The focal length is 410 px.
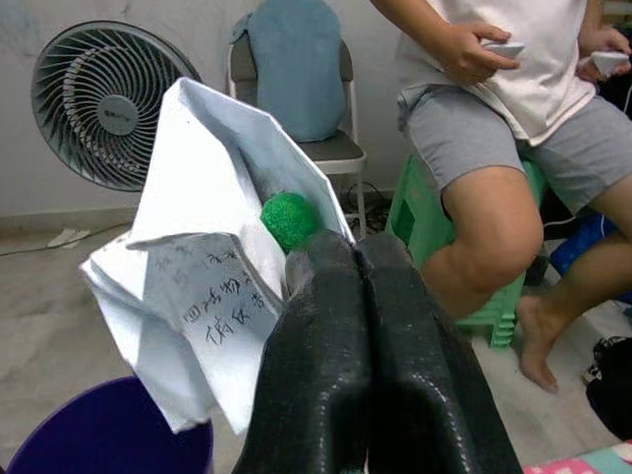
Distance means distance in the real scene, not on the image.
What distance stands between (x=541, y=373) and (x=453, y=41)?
768 mm

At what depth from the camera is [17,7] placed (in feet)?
3.930

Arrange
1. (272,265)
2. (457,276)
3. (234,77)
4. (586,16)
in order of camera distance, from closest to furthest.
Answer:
(272,265) → (457,276) → (586,16) → (234,77)

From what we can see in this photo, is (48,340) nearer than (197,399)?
No

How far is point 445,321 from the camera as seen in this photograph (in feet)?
0.223

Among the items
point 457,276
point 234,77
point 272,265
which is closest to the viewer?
point 272,265

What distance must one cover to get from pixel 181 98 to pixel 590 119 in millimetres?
857

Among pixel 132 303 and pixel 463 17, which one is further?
pixel 463 17

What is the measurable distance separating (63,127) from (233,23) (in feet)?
2.842

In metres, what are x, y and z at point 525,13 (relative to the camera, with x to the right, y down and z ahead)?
(0.364, -0.389, 0.716)

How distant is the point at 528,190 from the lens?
662 millimetres

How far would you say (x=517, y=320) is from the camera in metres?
1.057

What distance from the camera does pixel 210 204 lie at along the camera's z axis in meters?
0.100

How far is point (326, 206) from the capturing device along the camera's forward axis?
116 millimetres

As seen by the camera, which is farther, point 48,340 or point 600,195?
point 48,340

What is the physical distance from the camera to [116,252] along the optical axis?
11.7 centimetres

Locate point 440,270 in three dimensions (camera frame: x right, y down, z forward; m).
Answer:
(0.211, 0.057, 0.714)

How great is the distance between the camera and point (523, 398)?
0.964 meters

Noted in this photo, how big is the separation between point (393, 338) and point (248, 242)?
50 mm

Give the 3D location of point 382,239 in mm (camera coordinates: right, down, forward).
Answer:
(16, 1, 103)

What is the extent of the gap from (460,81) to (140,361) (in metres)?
0.752

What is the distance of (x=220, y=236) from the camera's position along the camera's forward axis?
0.324 feet
